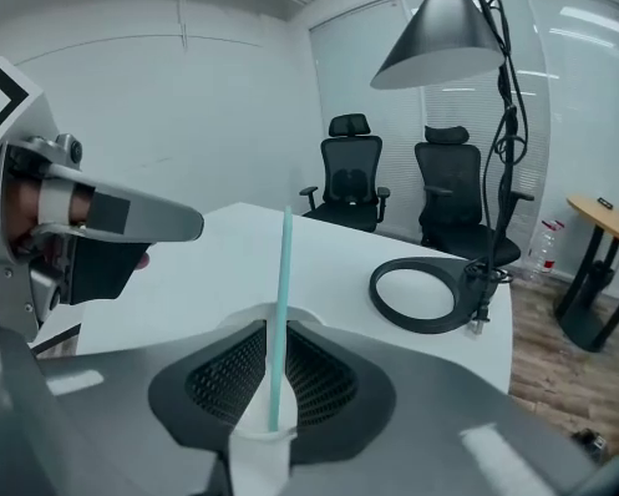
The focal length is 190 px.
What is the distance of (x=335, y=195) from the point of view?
5.197 feet

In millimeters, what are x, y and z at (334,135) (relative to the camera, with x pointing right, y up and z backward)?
(229, 932, -1420)

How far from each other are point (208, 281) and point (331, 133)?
154.6 cm

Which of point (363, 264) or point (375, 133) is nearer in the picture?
point (363, 264)

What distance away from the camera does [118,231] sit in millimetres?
69

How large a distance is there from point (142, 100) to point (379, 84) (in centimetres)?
165.4

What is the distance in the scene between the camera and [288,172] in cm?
196.4

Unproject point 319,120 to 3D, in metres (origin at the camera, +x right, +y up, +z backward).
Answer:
(0.152, 1.465, -1.907)

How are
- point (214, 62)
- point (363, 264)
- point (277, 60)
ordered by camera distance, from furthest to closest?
point (277, 60)
point (214, 62)
point (363, 264)

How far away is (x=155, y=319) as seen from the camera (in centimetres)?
22.5

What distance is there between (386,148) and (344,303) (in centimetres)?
184.6

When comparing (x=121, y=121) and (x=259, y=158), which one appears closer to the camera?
(x=121, y=121)

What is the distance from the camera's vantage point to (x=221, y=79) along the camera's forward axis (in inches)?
45.26

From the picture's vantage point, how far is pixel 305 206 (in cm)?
231.6

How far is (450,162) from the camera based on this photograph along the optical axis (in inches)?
42.18

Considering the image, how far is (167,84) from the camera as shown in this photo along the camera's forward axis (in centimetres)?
87.1

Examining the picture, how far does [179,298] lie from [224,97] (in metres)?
1.77

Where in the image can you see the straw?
(280,317)
